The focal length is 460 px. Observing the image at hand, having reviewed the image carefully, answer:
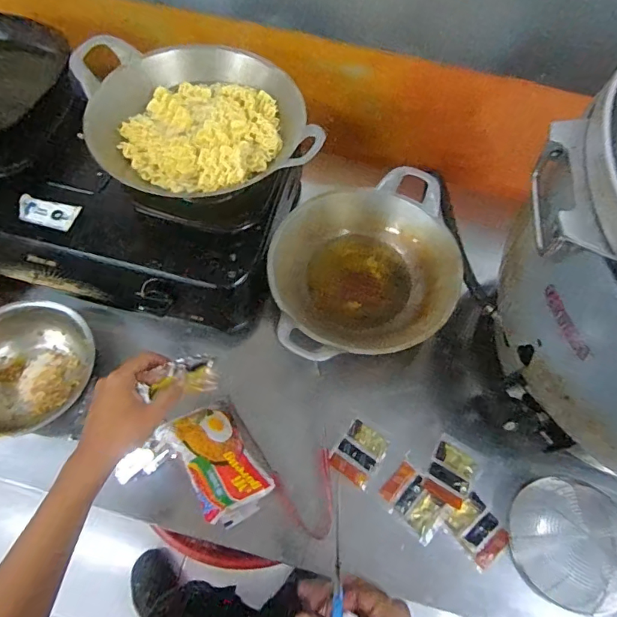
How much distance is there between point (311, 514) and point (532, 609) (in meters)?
0.301

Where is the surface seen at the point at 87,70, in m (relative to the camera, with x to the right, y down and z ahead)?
(-0.295, -0.322, 0.615)

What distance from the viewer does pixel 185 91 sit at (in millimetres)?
664

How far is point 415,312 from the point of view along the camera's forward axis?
687 millimetres

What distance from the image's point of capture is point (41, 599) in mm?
433

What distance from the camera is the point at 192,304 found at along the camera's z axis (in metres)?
0.660

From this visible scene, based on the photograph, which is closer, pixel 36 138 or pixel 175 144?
pixel 175 144

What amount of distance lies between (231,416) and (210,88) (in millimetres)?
478

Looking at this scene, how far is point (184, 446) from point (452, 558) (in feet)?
1.220

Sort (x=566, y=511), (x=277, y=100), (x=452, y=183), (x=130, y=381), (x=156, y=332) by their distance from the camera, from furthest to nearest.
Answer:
1. (x=452, y=183)
2. (x=156, y=332)
3. (x=277, y=100)
4. (x=566, y=511)
5. (x=130, y=381)

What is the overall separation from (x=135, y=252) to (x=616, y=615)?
0.797 meters

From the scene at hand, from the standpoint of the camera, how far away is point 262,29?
0.767 m

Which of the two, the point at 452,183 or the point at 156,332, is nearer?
the point at 156,332

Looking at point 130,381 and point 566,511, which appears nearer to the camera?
point 130,381

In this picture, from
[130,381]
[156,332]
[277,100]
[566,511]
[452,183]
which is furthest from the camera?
[452,183]

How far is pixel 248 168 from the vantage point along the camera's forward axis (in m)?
0.618

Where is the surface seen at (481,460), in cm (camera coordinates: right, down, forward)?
(24.8, 21.3, 66.2)

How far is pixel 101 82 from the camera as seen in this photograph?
2.054 feet

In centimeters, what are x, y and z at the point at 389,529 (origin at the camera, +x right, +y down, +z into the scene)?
(10.8, 28.7, 61.9)

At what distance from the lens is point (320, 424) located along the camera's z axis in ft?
2.198

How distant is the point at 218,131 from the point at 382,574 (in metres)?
0.618

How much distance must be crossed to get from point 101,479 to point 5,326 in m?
0.331

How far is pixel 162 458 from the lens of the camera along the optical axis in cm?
63.8
